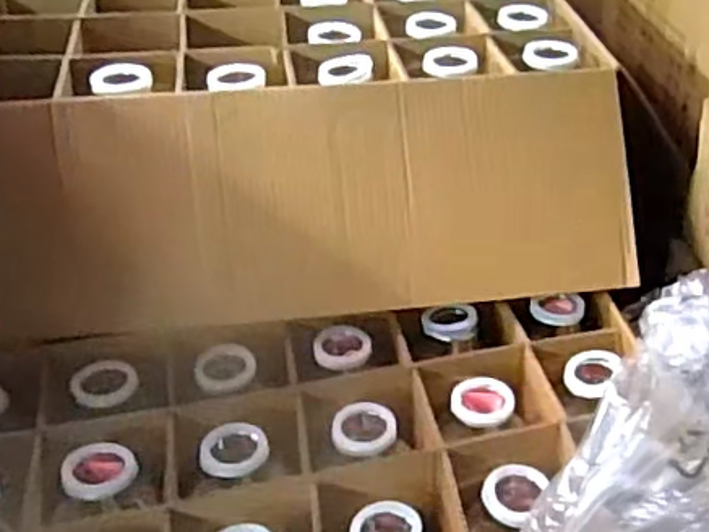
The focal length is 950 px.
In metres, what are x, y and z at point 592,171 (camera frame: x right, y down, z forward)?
(0.237, -0.094, 0.927)

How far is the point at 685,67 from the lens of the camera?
1.100 meters

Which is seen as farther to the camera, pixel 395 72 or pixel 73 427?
pixel 395 72

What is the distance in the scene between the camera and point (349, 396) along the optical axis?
0.868 meters

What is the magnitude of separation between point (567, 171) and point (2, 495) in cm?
57.6

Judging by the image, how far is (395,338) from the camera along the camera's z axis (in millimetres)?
938

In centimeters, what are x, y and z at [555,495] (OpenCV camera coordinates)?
(14.9, 16.9, 69.2)

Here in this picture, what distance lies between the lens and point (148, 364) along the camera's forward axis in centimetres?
88.8

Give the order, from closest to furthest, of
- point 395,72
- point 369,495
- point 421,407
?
point 369,495
point 421,407
point 395,72

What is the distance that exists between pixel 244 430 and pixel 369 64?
0.395 m

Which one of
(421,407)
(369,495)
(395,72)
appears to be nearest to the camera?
(369,495)

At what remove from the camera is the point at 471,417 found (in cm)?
84.9

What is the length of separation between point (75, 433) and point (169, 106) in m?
0.301

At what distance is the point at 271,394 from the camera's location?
859 mm

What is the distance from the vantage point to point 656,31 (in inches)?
45.95

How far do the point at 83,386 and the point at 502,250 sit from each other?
404 mm

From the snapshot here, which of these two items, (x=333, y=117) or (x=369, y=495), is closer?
(x=369, y=495)

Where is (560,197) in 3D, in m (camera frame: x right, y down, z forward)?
(0.204, -0.068, 0.927)

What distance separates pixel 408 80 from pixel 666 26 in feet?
1.343

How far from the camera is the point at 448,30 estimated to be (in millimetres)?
1061

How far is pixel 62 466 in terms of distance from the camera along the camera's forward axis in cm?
78.7

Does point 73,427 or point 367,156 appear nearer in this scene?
point 73,427

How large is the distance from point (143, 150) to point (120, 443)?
0.266 meters
